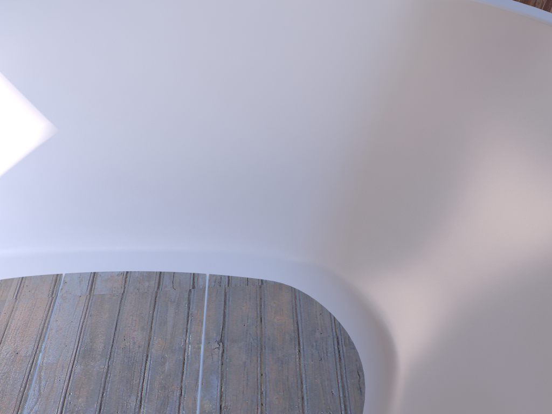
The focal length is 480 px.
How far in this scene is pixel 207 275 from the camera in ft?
4.10

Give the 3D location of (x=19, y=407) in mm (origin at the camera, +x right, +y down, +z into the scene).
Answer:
(-575, 449, 1070)

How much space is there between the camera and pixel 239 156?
3.64 ft

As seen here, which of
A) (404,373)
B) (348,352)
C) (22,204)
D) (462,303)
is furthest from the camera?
(22,204)

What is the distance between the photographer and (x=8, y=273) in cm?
129

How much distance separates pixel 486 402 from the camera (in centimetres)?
81

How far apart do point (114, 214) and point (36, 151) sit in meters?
0.24

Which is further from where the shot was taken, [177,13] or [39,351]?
[39,351]

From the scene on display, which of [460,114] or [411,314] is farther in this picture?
[411,314]

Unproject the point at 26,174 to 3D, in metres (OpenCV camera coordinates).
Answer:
(-0.62, -0.08, 1.18)

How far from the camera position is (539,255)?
0.80 metres

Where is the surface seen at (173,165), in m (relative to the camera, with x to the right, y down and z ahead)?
(-0.25, -0.10, 1.15)

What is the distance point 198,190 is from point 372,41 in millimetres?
542

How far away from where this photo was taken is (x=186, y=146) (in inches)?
43.7

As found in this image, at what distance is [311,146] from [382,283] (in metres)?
0.35

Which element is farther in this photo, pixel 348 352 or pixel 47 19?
pixel 348 352

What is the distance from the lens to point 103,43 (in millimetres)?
969

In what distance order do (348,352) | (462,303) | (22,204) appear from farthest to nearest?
1. (22,204)
2. (348,352)
3. (462,303)

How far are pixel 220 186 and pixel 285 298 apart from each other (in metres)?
0.32

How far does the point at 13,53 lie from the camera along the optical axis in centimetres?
99

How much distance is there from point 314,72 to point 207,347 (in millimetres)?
668

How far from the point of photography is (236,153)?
1106mm

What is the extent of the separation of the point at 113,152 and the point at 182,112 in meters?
0.21
